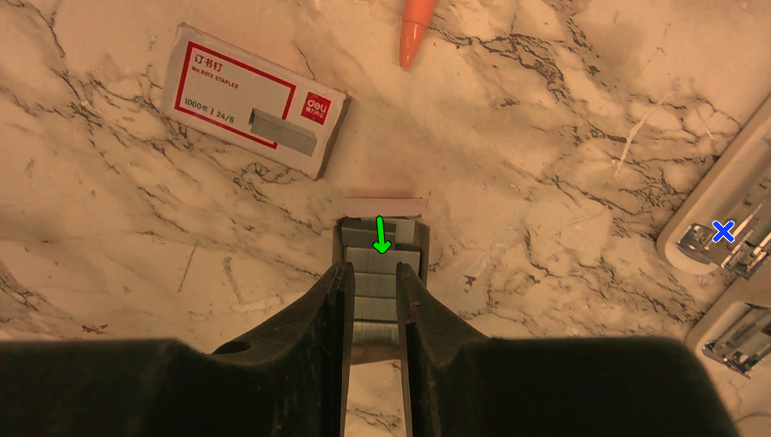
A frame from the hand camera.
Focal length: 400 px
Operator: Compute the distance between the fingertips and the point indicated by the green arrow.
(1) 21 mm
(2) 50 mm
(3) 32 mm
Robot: (3)
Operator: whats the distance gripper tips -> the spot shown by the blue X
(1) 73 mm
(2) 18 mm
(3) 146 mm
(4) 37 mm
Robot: (3)
